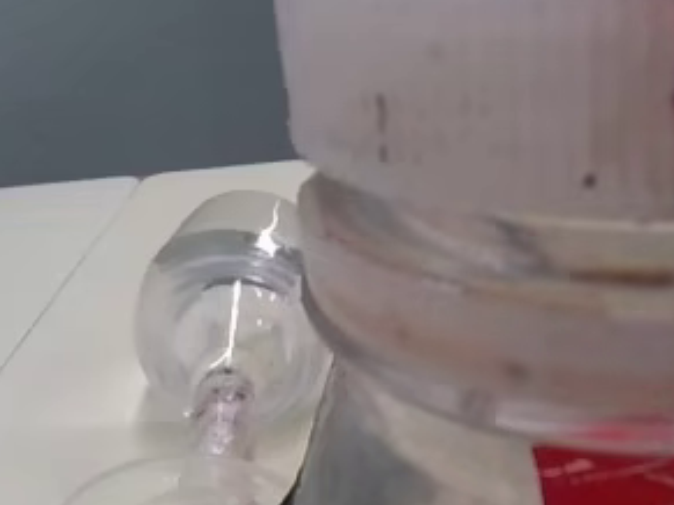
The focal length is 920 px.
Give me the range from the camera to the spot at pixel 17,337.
41.8 centimeters

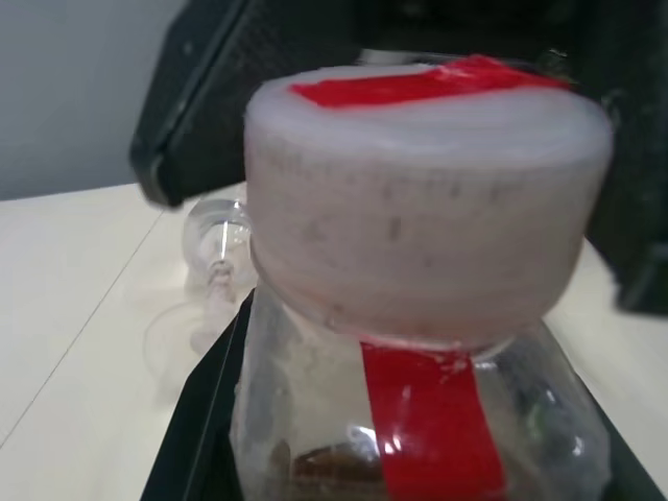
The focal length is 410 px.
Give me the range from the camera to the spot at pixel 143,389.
25.0 centimeters

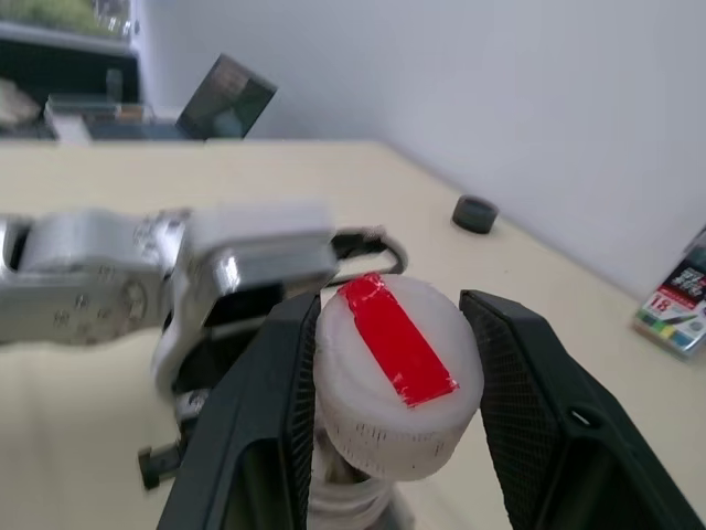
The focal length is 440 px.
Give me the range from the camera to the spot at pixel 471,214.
64.8 centimeters

